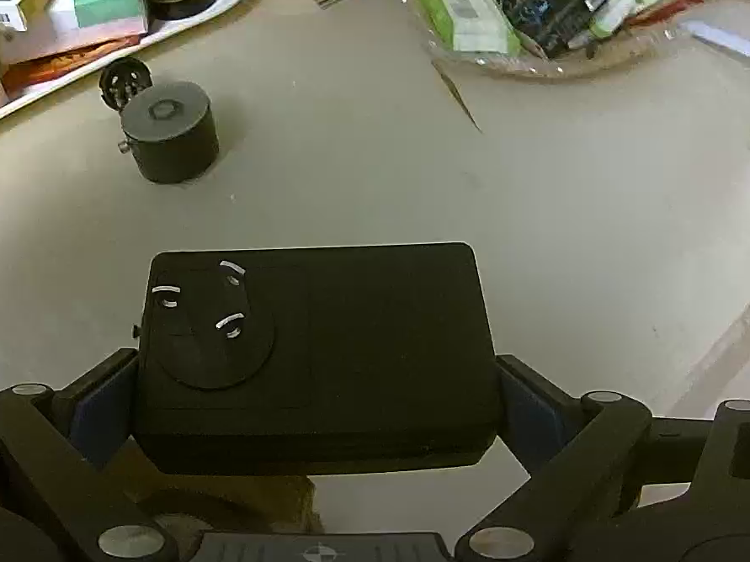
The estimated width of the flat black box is 47 mm.
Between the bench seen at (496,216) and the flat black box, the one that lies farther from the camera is the bench.
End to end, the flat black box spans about 75 mm.
